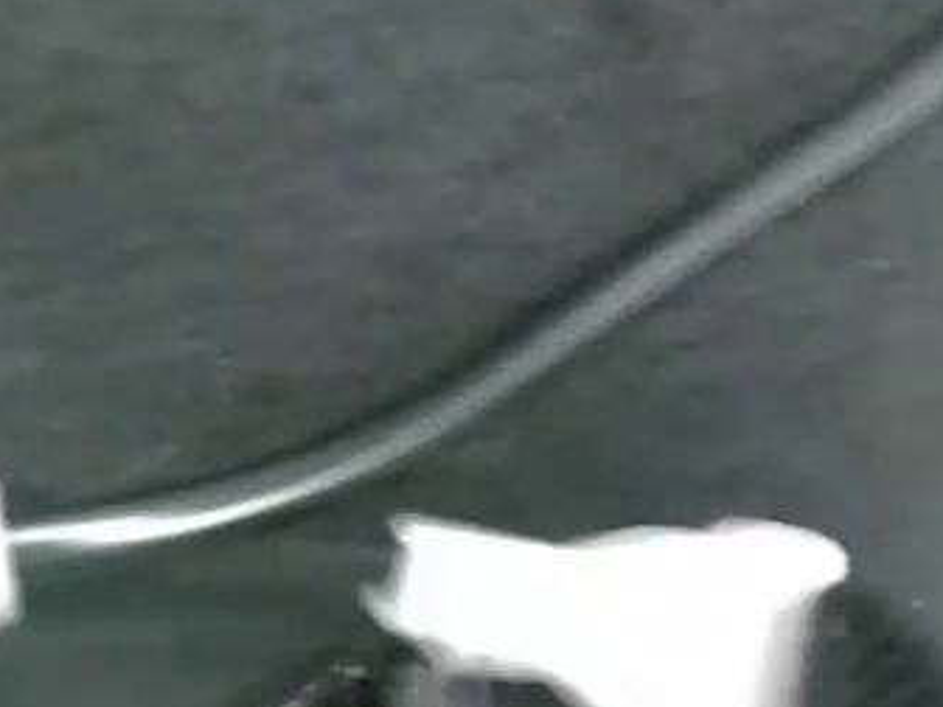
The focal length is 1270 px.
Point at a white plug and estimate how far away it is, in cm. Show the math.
Pixel: (607, 598)
Edges: (413, 646), (803, 650)
Apparent size = sqrt((803 - 413)^2 + (650 - 646)^2) = 390 px
Real size ≈ 3.5 cm
Distance = focal length * real size / apparent size = 1270 * 3.5 / 390 = 11.4 cm
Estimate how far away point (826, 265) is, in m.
0.12
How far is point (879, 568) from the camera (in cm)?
13.6
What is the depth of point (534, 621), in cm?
11.1
